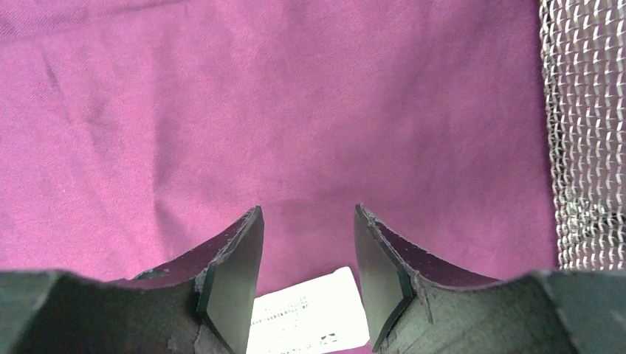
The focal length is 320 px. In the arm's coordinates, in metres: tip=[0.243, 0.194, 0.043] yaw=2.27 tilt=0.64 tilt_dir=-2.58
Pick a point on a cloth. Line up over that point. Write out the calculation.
Cloth: at (194, 110)
Going straight down, the gripper lands at: (302, 193)
Error right in the image ≈ -0.056 m
Error up in the image ≈ 0.047 m
Image right, in the arm's axes = (cos(yaw), sin(yaw)) = (cos(2.27), sin(2.27)) = (-0.644, 0.765)
Image up, in the arm's axes = (-sin(yaw), cos(yaw)) = (-0.765, -0.644)
Move = error right * image right + error up * image up = -0.056 * (-0.644, 0.765) + 0.047 * (-0.765, -0.644) = (0.000, -0.073) m
Goal = tip + move = (0.243, 0.194) + (0.000, -0.073) = (0.243, 0.121) m
Length of the move = sqrt(0.000^2 + (-0.073)^2) = 0.073 m
Lined up to begin with (within 0.02 m)? 0.073 >= 0.02, so no
